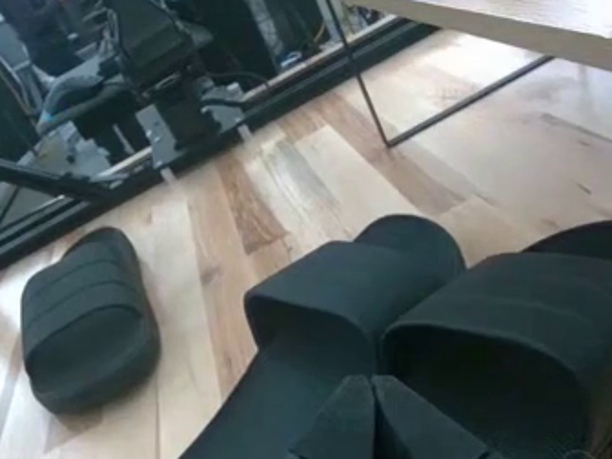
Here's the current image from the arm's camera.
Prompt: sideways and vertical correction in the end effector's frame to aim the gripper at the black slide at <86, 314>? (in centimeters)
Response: 17 centimeters to the left and 10 centimeters down

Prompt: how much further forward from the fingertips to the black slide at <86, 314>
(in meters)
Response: 0.30 meters

